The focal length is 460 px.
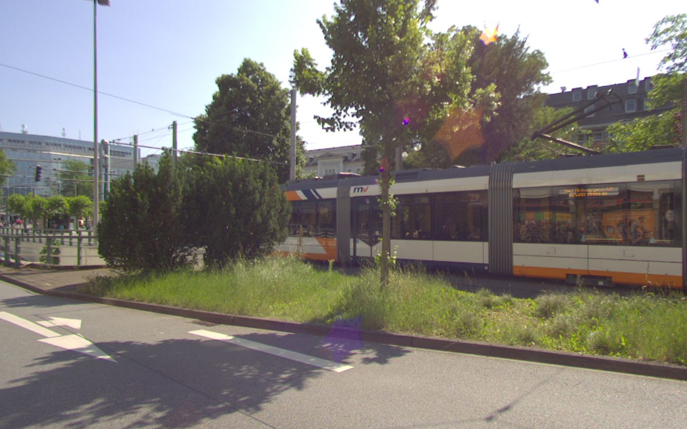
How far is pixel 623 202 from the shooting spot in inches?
421

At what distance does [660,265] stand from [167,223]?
11581 millimetres

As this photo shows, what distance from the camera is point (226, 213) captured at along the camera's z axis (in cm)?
1160

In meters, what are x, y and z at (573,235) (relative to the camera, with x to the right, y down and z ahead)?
(6.42, 0.58, 12.89)

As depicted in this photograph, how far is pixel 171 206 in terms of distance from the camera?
11.0 meters

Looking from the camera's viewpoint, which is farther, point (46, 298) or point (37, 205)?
point (37, 205)

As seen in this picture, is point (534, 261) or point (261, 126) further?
point (261, 126)

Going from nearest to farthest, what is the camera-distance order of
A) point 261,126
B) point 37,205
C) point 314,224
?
point 314,224 → point 261,126 → point 37,205

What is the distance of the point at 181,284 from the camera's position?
9.33 metres

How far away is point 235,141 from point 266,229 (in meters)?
27.3

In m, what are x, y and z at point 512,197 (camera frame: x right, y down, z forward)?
(4.62, -0.45, 12.62)

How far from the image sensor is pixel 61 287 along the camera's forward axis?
10.9m

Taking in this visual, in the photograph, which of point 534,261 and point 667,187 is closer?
point 667,187

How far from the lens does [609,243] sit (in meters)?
11.0

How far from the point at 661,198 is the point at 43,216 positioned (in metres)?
73.9

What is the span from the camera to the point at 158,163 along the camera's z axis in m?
11.8

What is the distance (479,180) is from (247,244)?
22.0 feet

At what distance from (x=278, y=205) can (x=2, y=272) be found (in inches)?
371

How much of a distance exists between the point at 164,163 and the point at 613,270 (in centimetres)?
1115

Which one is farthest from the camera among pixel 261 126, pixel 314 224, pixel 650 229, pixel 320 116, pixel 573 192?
pixel 261 126

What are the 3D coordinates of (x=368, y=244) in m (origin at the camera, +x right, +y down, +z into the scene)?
(0.87, 1.02, 16.11)

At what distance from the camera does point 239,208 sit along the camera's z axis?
11851 mm

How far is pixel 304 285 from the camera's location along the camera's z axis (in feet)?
29.6
